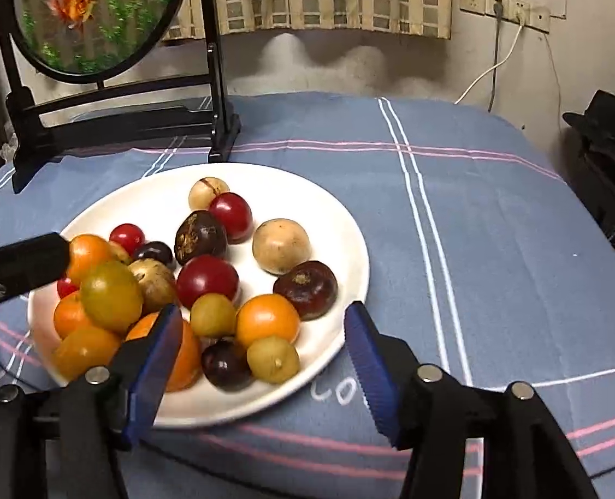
Depth to the point at (45,266), please. Answer in centimeters. 9.1 centimeters
So how far away from us is the point at (535,187) in this picture (centimeters)? 31.8 centimeters
Are the camera and the point at (275,344) separated by more than 30 centimeters? no
i need the depth for the point at (279,276)
Answer in centimeters. 22.8 centimeters
How far away from the viewer does the point at (548,226) sit (centimeters)? 27.1 centimeters
Measure how far the point at (45,266) and the point at (535,187) are from each other. Answer in centimeters. 42.9 centimeters
Between the point at (309,403) and the point at (440,29), what's closest to the camera? the point at (309,403)
